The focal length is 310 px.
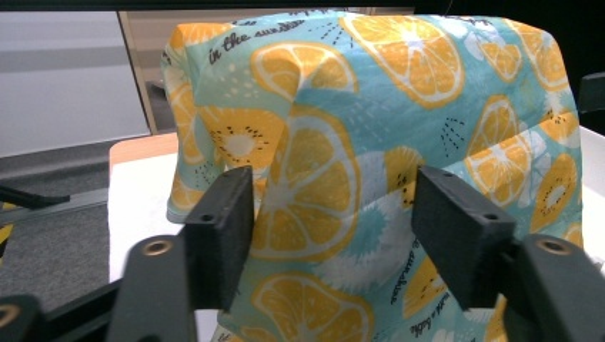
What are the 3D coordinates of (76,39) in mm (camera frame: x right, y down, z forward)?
(-838, -489, 1134)

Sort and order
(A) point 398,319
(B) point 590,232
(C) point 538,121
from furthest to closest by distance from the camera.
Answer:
(B) point 590,232 → (C) point 538,121 → (A) point 398,319

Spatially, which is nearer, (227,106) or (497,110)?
(227,106)

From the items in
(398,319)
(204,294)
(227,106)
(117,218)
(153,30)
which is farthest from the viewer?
(153,30)

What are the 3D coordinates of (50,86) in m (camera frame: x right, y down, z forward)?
(-0.967, -0.326, 1.176)

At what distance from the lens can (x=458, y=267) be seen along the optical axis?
75 mm

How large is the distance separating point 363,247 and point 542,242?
0.198ft

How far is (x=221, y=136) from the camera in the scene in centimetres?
10.4

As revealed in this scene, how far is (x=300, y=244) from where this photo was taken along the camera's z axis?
0.112 m

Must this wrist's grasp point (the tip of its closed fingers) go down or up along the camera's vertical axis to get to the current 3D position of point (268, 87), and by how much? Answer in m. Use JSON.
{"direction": "up", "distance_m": 0.032}

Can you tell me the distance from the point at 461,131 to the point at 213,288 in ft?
0.347

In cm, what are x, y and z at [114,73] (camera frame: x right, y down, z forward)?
(-77.0, -40.0, 125.6)

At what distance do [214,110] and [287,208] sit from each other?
0.135 ft

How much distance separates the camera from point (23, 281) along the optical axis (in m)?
0.918

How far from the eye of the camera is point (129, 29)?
1.210m

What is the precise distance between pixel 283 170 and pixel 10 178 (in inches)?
65.31

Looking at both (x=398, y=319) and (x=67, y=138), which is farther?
(x=67, y=138)

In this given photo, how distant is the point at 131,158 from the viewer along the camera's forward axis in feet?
1.544

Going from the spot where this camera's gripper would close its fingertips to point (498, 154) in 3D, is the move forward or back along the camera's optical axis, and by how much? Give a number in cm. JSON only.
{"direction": "forward", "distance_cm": 2.7}

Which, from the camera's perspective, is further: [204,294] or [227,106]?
[227,106]

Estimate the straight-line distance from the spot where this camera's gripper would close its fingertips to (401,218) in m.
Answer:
0.031

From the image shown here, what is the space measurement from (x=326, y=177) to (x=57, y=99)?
149.9 centimetres

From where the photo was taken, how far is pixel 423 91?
4.72 inches

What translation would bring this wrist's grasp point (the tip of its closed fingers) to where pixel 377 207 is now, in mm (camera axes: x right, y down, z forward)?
(18, 6, 3)

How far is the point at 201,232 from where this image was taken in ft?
0.224

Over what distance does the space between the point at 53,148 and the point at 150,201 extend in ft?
4.177

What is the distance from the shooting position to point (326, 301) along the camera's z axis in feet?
0.384
